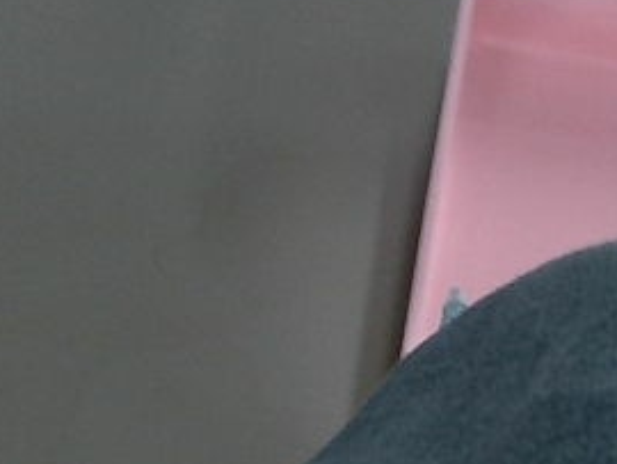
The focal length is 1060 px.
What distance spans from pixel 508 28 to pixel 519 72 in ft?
0.111

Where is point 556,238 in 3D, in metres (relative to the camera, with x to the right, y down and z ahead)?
(0.116, 0.003, 0.488)

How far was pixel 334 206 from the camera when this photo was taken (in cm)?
49.1

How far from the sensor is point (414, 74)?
19.31 inches

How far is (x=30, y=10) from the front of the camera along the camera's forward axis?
19.40 inches

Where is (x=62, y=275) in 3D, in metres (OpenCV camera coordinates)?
(-0.110, 0.019, 0.492)

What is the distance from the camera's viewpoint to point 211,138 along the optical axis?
19.36 inches

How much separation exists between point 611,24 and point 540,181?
8.8cm

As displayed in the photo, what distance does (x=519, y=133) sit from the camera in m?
0.488

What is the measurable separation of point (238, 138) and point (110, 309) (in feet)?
0.316

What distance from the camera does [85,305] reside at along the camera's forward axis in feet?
1.615

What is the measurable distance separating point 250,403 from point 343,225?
0.300ft

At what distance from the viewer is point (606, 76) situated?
0.488 metres

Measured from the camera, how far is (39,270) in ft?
1.616

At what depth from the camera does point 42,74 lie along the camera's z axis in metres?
0.493

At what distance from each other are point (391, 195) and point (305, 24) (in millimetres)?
90

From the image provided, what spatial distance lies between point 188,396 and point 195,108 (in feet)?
0.430

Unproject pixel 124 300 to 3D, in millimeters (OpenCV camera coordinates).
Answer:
(-82, 31, 492)
